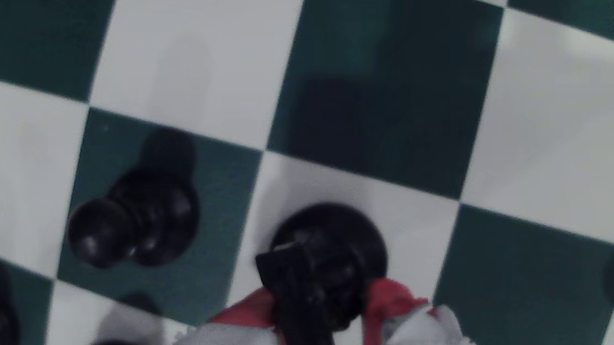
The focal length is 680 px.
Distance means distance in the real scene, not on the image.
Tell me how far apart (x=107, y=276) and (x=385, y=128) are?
6.3cm

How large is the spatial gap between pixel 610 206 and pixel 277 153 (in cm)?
6.5

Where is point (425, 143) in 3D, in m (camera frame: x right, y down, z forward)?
(0.021, -0.005, 0.122)

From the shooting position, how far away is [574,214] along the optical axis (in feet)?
0.390

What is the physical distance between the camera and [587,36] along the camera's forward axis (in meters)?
0.117

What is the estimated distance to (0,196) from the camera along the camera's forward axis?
13.4cm

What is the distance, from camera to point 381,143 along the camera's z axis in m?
0.123

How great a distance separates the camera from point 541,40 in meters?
0.118

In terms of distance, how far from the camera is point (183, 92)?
0.128 m

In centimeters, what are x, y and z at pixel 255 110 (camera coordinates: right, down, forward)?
(-1.0, -1.2, 12.6)

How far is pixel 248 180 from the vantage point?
12.7 cm

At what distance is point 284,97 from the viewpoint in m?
0.125

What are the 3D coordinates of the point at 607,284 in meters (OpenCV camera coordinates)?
(0.059, 0.022, 0.119)

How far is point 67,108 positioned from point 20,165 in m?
0.017

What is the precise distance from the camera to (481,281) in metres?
0.122

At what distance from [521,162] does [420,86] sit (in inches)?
0.93

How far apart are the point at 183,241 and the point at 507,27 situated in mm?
73
